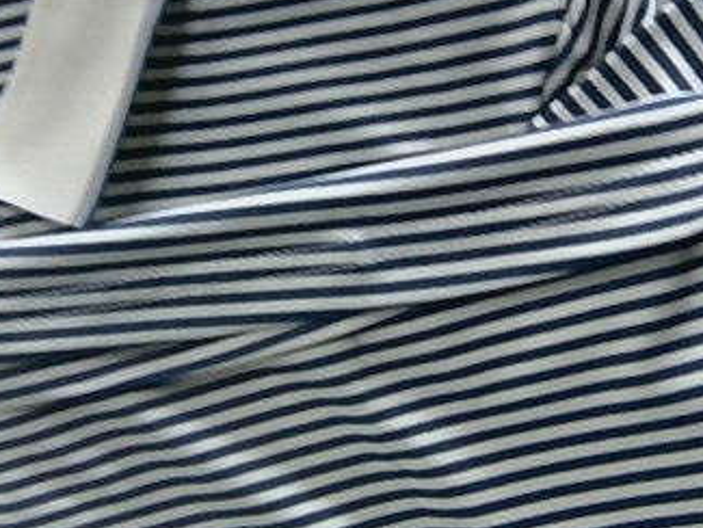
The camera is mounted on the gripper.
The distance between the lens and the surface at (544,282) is 26.6 cm.
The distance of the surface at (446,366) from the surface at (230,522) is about 7.7 cm.
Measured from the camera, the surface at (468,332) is 27.4 cm away.
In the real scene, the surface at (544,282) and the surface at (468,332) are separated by 2.5 cm, point to point.
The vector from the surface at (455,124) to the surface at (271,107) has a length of 5.2 cm.
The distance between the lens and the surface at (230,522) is 29.4 cm.
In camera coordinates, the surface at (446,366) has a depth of 27.7 cm.
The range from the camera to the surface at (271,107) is 28.1 cm.
